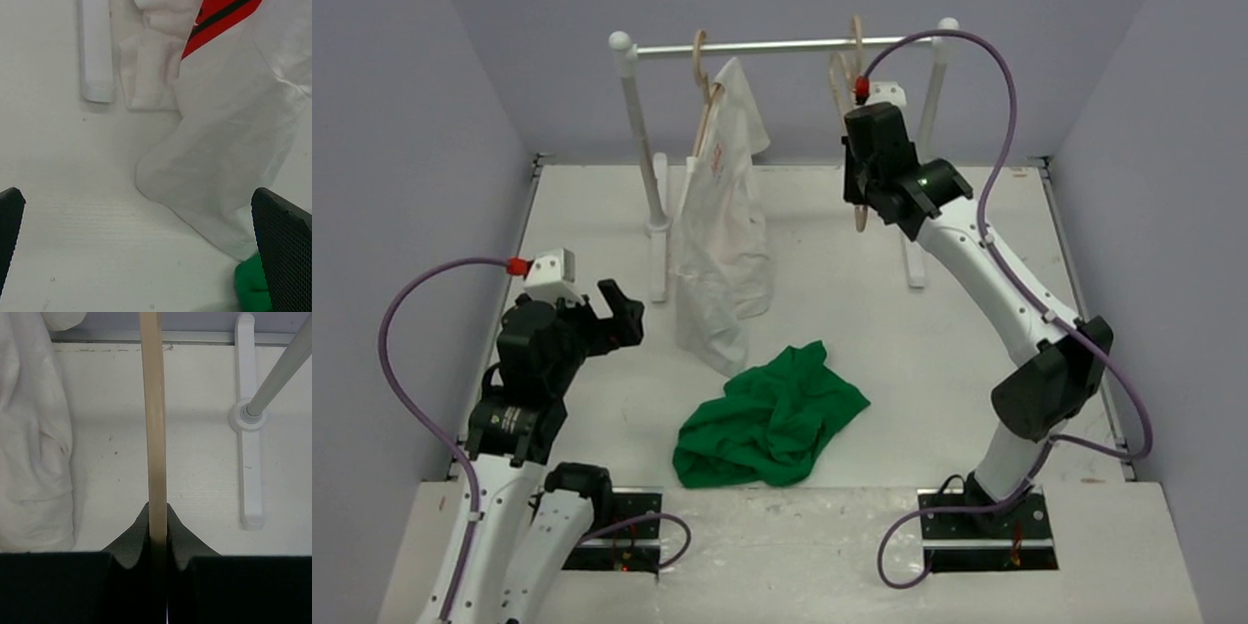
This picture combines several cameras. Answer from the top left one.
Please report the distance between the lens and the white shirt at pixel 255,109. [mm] 234
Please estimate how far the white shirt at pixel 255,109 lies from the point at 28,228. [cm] 22.6
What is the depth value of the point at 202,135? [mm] 274
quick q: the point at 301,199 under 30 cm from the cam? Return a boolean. False
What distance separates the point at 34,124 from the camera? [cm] 37.0
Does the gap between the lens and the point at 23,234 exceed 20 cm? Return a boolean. True
